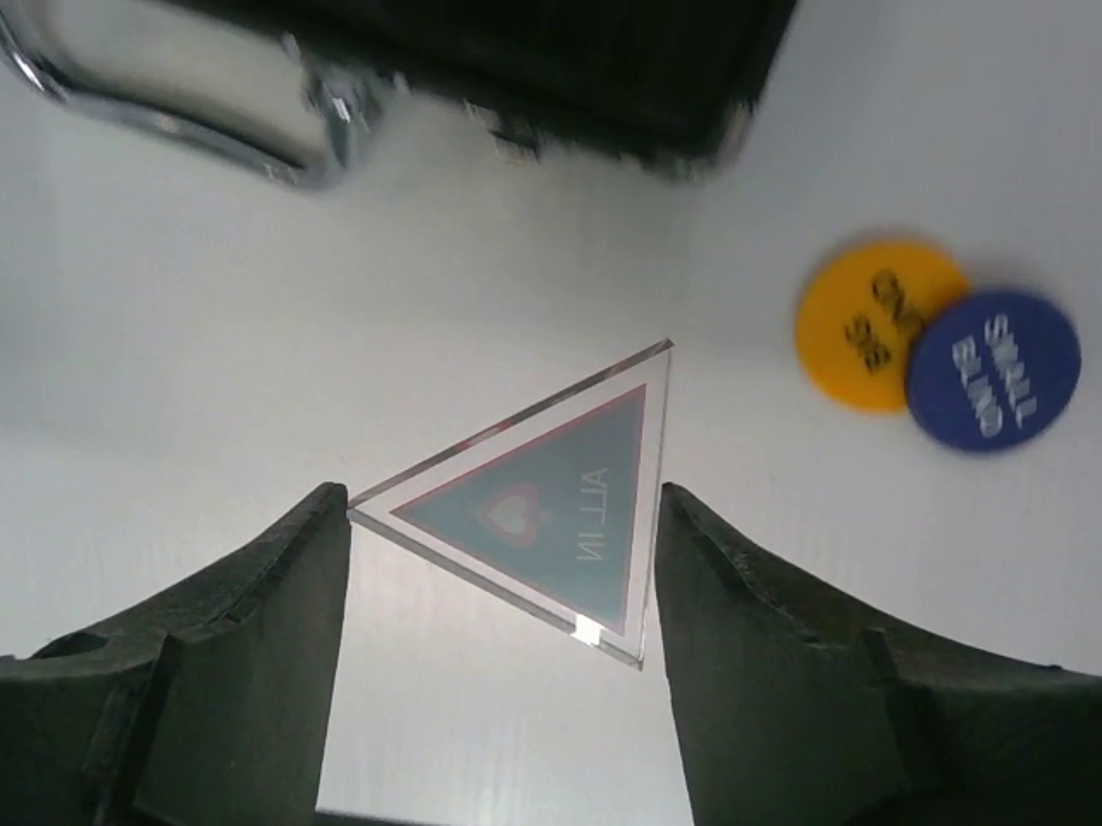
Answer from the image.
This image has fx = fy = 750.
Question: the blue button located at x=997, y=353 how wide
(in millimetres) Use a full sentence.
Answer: The true width of the blue button located at x=997, y=353 is 46 millimetres.

